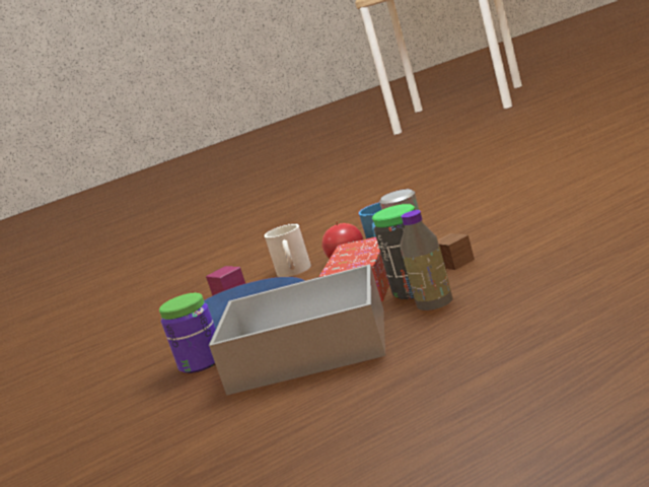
(1) Which would the camera see as farther away: the block at (225,279) or the bottle at (424,264)?
Solution: the block
(2) Please verify whether the lens is less than 2.6 metres from the bin at (301,338). (Y/N)
Solution: Y
(3) What's the depth to the cube at (455,251)?
Solution: 1.46 metres
(4) What's the length of the vector from the bin at (301,338) to the cube at (455,251)?
Solution: 0.38 metres
